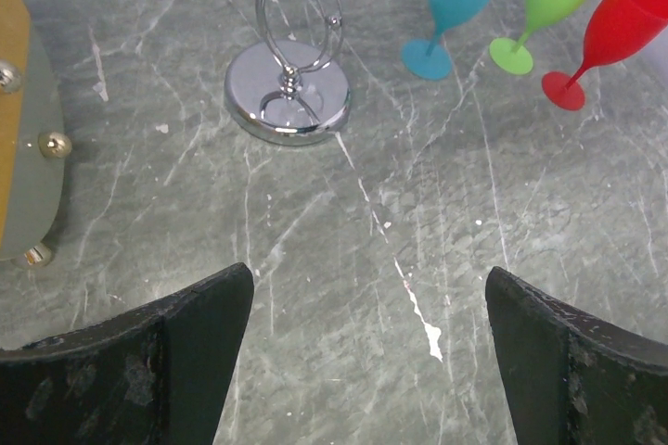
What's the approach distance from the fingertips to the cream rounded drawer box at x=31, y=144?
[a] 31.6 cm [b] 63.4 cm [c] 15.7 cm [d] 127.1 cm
[c] 15.7 cm
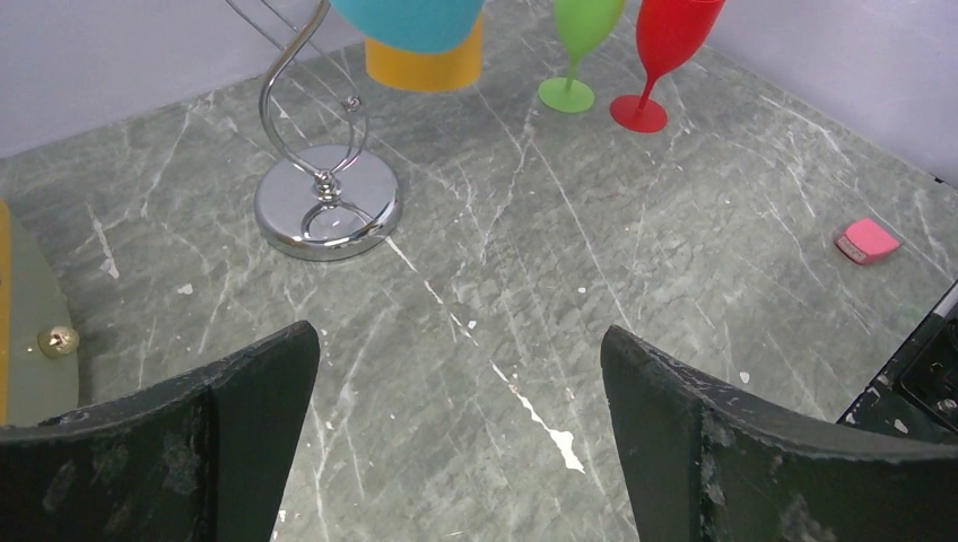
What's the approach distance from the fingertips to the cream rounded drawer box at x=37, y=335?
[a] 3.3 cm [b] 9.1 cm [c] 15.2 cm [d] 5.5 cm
[b] 9.1 cm
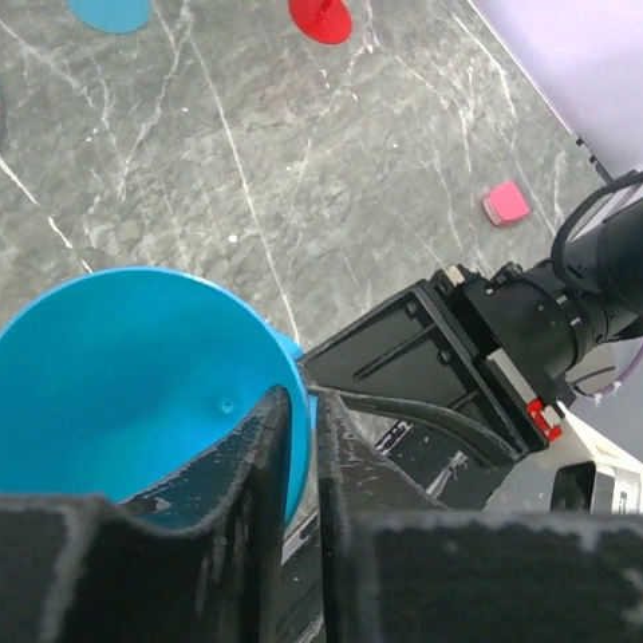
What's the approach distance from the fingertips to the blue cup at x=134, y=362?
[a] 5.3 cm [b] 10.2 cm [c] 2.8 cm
[c] 2.8 cm
